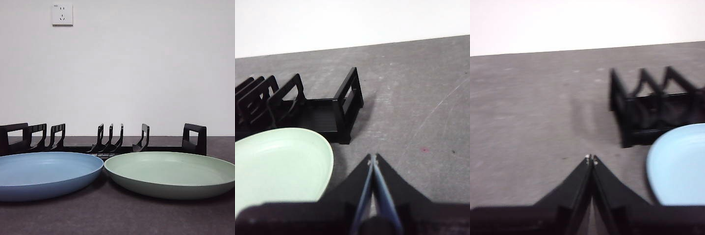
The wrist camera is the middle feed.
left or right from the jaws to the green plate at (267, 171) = left
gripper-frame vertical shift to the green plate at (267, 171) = down 4.5 in
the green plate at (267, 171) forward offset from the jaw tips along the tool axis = 6.0 in
